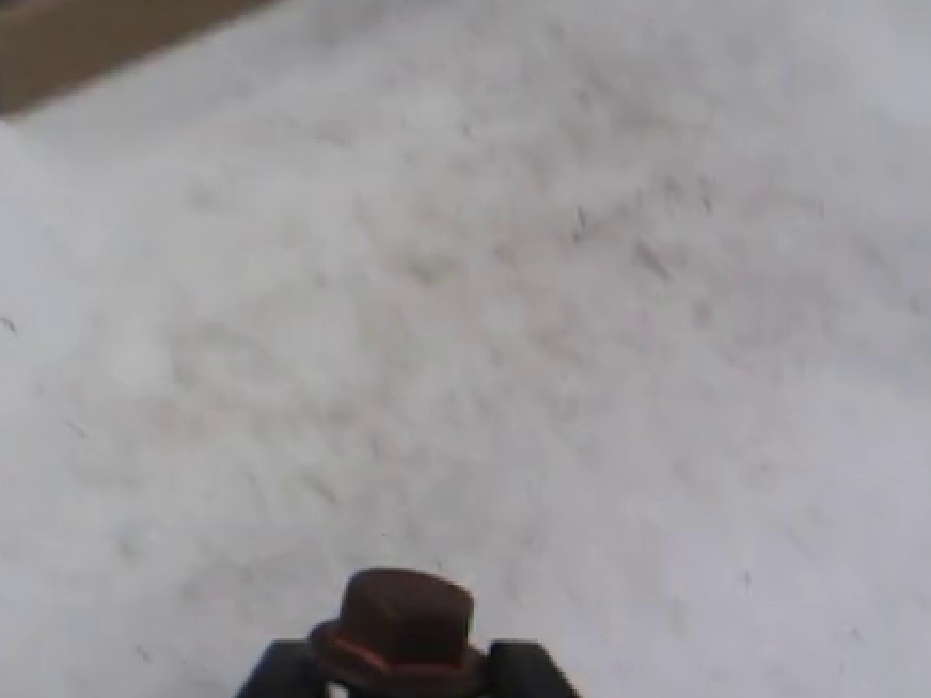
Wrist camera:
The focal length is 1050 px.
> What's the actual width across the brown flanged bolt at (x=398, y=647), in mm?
about 15 millimeters
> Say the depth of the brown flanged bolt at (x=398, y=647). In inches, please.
about 4.2 inches
